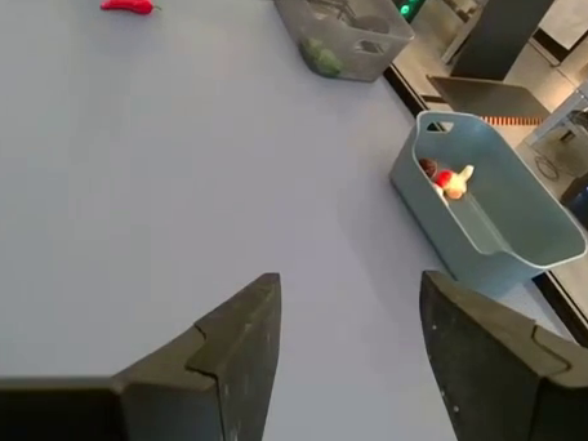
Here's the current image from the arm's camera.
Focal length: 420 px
Operator: So is the grey-teal bin at (485, 197) further from the camera than 710 mm, would you say?
Robot: no
Operator: Please report the distance between the lens and the point at (444, 192). Answer in a sentence.
Robot: Judging by eye, the point at (444, 192) is 507 mm from the camera.
Operator: What is the distance between the camera and the point at (488, 316)? Answer in a sentence.
Robot: Looking through the camera, the point at (488, 316) is about 77 mm away.
Operator: distance camera the point at (524, 204)
Answer in a sentence.
Robot: Judging by eye, the point at (524, 204) is 484 mm from the camera.
Operator: Ranking the point at (62, 88) and the point at (157, 344) by distance from the camera, which comes out farther? Answer in a sentence.
Robot: Given the point at (62, 88) and the point at (157, 344), the farther one from the lens is the point at (62, 88).
